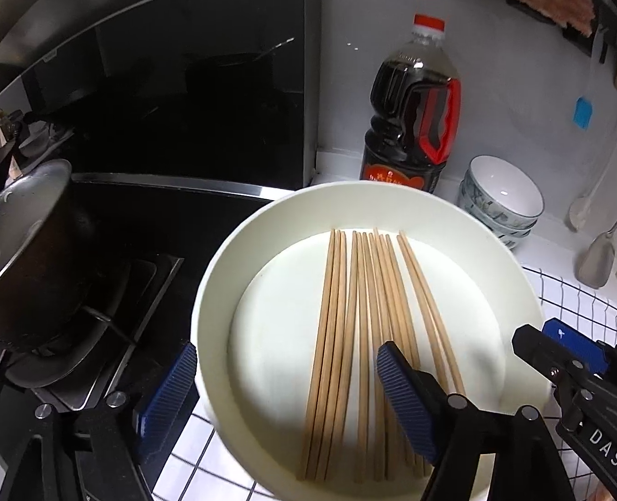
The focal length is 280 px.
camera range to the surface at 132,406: 6 centimeters.
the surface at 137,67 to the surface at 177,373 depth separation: 18 centimeters.
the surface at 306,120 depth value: 31 centimeters.
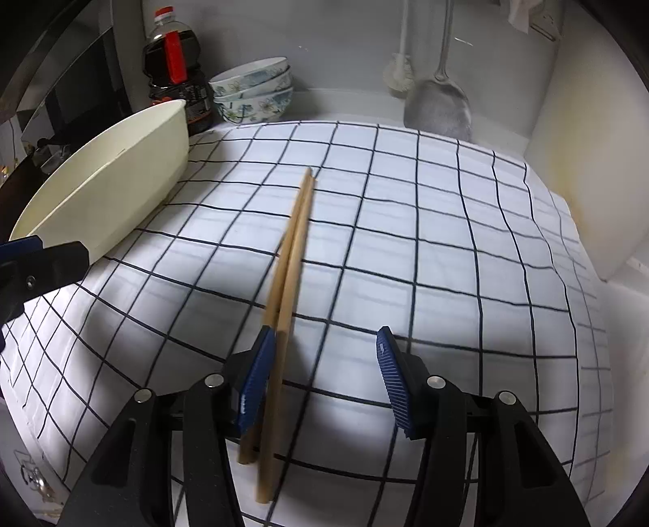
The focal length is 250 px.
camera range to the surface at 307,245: 17 centimeters.
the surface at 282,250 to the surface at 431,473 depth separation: 12 centimeters.
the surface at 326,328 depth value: 14 centimeters.
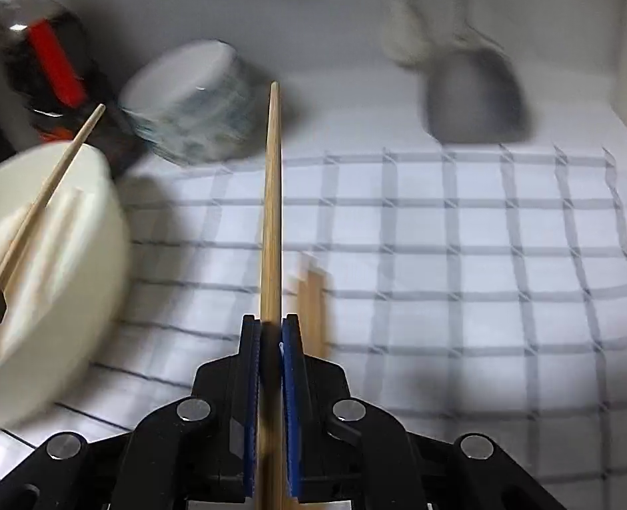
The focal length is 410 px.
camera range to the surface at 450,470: 7 centimeters.
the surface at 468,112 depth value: 31 centimeters.
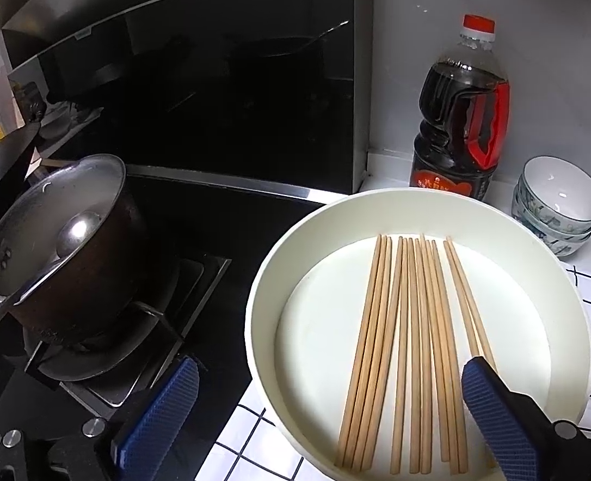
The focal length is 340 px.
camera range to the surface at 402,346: 26 centimeters.
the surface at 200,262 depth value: 39 centimeters.
